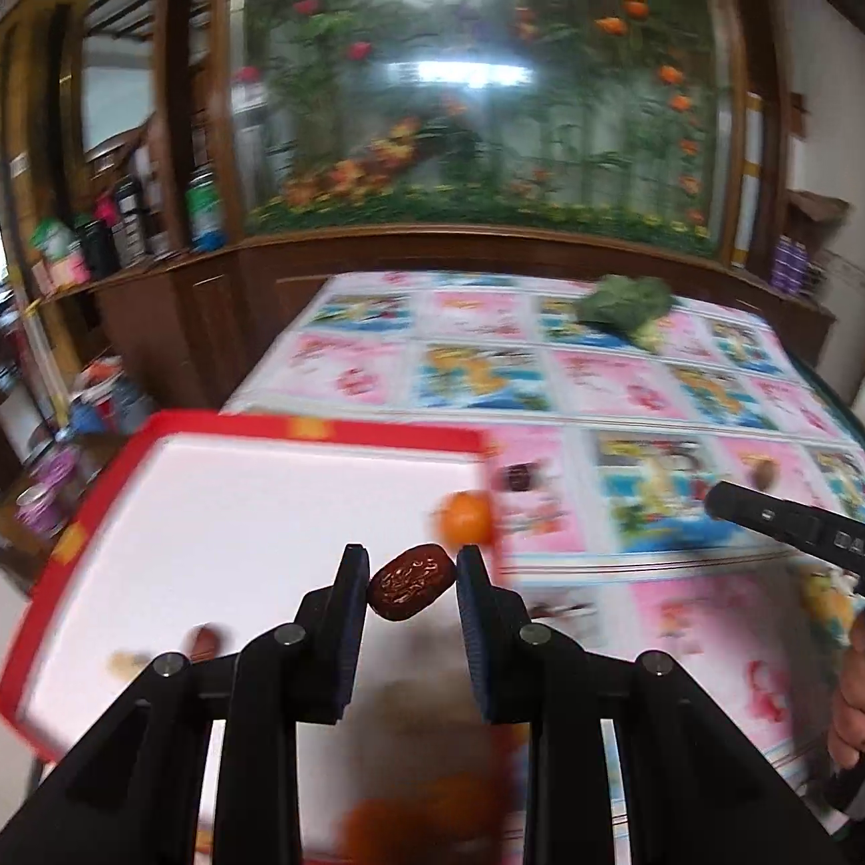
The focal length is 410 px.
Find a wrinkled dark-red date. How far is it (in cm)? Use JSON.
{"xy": [410, 581], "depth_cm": 11.0}
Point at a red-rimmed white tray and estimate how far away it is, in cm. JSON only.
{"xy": [257, 512], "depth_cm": 24.9}
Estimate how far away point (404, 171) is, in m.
1.095
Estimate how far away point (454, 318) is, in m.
0.504
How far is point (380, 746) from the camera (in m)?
0.146
